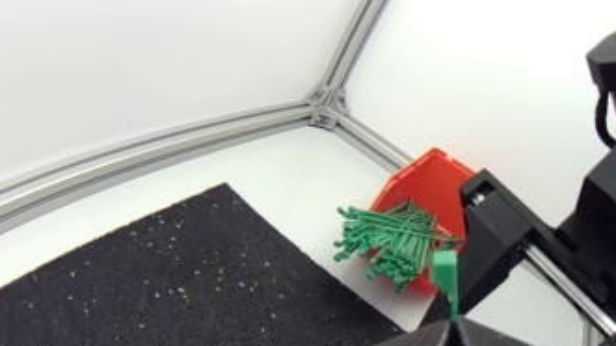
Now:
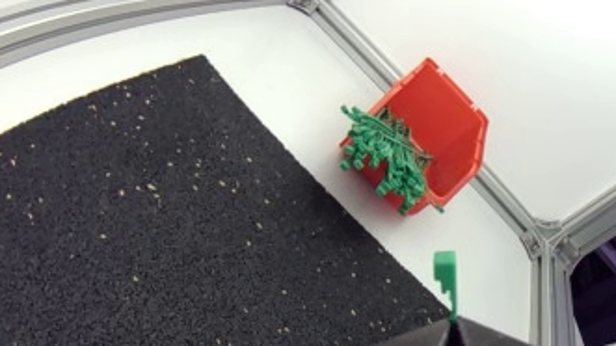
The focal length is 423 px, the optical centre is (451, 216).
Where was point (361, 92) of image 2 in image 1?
hidden
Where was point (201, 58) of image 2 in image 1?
[224, 186]
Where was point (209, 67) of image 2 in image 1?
[231, 192]
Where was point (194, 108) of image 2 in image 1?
[218, 227]
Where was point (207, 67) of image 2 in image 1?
[229, 193]
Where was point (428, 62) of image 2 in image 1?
[435, 151]
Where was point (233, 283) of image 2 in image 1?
out of view
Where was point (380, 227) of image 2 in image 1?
[399, 309]
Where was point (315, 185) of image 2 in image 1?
[330, 278]
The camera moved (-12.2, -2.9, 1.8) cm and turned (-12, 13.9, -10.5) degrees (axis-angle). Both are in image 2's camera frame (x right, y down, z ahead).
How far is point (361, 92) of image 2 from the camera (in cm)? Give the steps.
Same point in image 1: hidden, so can't triangulate
Depth by eye ≈ 67.3 cm
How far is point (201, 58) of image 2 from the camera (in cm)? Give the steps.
Same point in image 1: (224, 186)
Lens distortion: too large to triangulate
Depth by eye ≈ 38.6 cm
